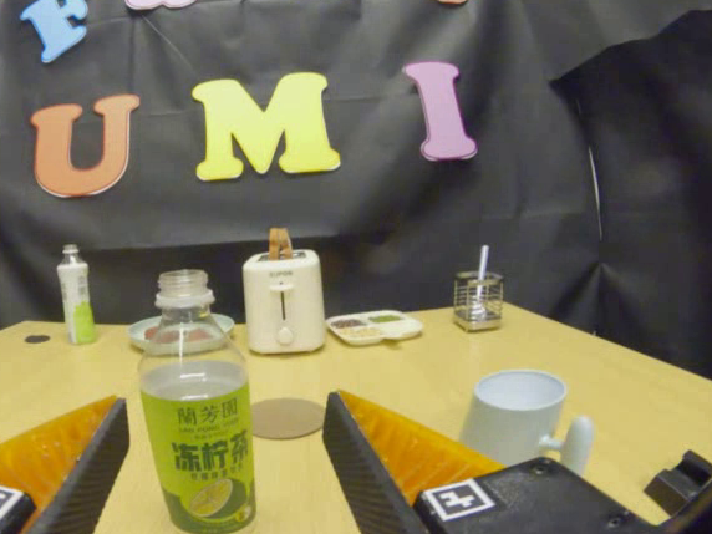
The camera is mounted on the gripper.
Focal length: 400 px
(1) Depth estimate for the spot at (479, 433), please.
1) 12.3 cm
2) 24.0 cm
Solution: 2
(2) I need the actual distance from the spot at (539, 334) to the spot at (156, 65), not the on-screen one.
1) 46.6 cm
2) 109.2 cm
3) 167.1 cm
4) 71.4 cm
Solution: 2
(3) Depth of the spot at (335, 249) from the viewer?
1) 185.7 cm
2) 91.4 cm
3) 45.0 cm
Solution: 2
(4) Tell me how far into the scene the spot at (410, 415) sits, measured from the camera.
1) 39.0 cm
2) 26.1 cm
Solution: 1
(5) Which of the two, the spot at (110, 106) or the spot at (453, 386), is further from the camera?
1) the spot at (453, 386)
2) the spot at (110, 106)
Solution: 2
